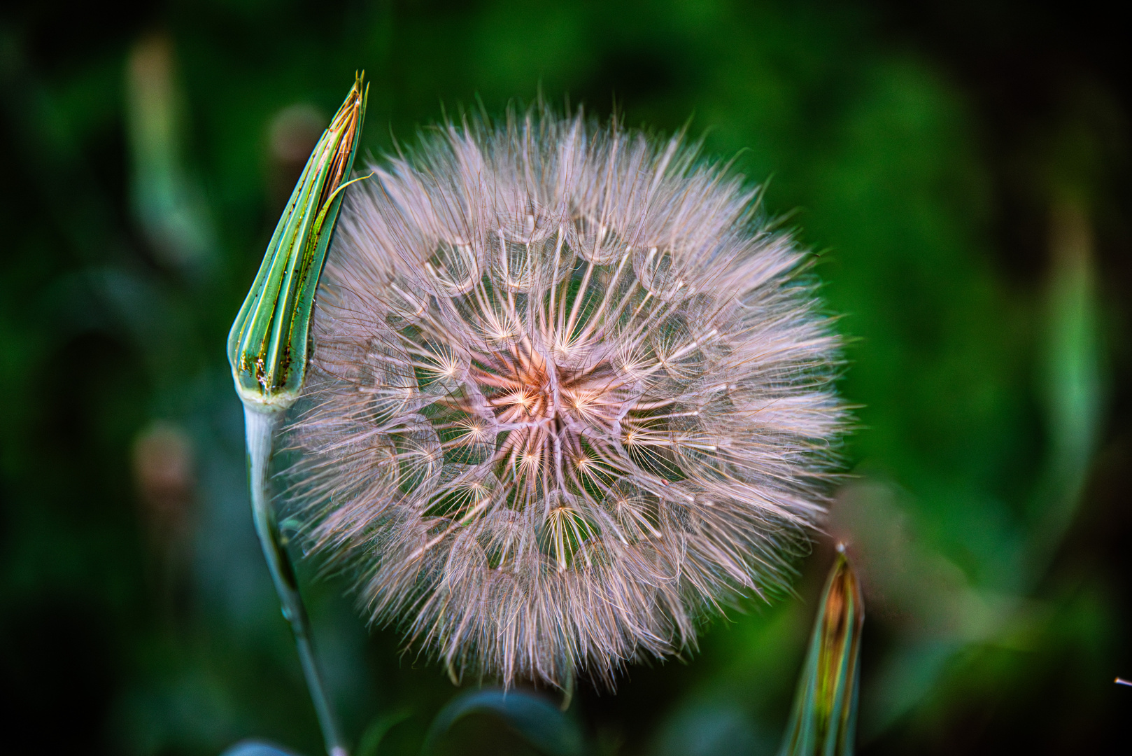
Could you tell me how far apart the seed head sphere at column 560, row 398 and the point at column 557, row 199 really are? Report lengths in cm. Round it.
I'd say 3 centimetres.

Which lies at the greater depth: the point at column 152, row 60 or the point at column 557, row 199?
It would be the point at column 152, row 60.

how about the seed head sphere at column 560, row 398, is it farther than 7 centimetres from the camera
yes

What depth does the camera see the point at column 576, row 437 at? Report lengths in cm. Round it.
Maybe 15 centimetres.

